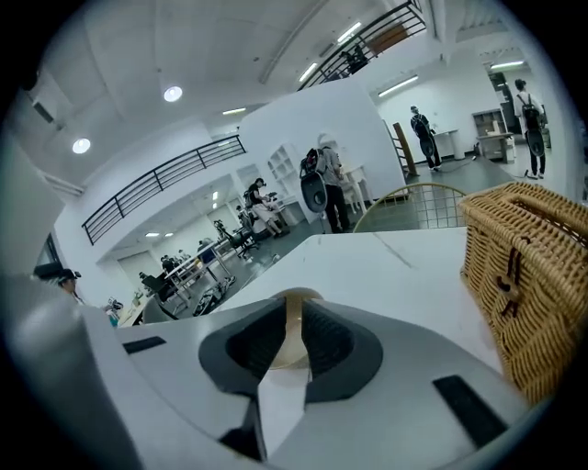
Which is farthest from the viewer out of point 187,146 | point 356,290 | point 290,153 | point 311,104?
point 187,146

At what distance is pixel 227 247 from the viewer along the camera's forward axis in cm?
416.3

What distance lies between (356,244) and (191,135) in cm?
577.4

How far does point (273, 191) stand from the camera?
13.923 feet

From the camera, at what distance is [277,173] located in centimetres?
345.0

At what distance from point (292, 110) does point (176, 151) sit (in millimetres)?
3796

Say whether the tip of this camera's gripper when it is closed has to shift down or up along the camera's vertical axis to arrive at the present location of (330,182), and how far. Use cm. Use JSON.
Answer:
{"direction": "up", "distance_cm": 69.4}

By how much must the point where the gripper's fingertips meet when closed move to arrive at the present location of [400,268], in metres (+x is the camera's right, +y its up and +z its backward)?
(0.177, -0.006, -0.081)

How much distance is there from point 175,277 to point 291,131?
402.4 cm

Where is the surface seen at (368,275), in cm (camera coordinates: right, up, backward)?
(12.6, -7.4, -21.2)

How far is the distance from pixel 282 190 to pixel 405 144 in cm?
327.9

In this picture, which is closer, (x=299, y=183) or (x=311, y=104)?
(x=311, y=104)

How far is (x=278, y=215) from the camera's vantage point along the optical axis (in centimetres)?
391.2

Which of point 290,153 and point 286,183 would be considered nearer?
point 290,153

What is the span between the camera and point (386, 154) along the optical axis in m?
1.71

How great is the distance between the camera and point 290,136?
8.907 ft

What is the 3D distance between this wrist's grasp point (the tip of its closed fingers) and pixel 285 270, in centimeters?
27.3

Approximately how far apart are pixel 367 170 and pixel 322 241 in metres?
2.26

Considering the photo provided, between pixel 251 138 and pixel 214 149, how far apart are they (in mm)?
1375

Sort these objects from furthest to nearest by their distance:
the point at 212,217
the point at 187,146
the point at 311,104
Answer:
the point at 212,217
the point at 187,146
the point at 311,104

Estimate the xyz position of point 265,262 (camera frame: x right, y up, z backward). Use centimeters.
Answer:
(-49.2, -52.6, -235.5)

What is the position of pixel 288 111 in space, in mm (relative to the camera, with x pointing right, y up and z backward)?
(-129, 2530, -2363)

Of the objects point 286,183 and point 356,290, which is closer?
point 356,290

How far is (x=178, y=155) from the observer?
3.27 meters

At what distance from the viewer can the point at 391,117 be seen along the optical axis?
2709 mm

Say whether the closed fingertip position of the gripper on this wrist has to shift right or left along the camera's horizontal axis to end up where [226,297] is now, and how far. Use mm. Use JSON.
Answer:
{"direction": "left", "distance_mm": 994}

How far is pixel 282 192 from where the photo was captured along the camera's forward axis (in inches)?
150.70
